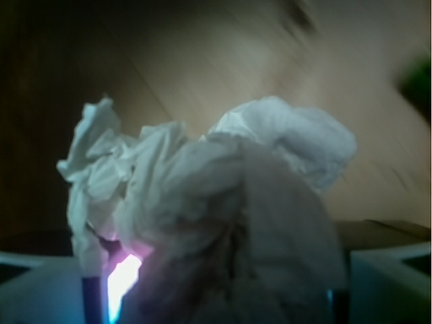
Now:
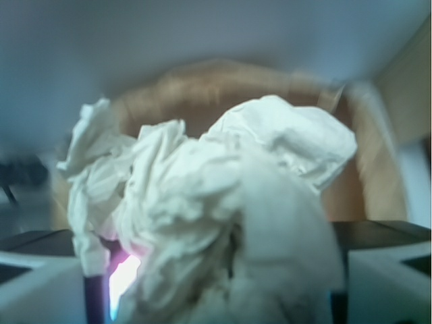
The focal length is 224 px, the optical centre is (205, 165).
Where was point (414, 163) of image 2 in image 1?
out of view
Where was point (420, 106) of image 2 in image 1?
out of view
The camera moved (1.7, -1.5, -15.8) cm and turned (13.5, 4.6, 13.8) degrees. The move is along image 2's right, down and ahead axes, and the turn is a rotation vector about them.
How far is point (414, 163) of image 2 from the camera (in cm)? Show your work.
Same point in image 1: out of view, so can't triangulate
Estimated depth ≈ 21.7 cm
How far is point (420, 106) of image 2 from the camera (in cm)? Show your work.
Same point in image 1: out of view, so can't triangulate
Estimated depth ≈ 18.4 cm
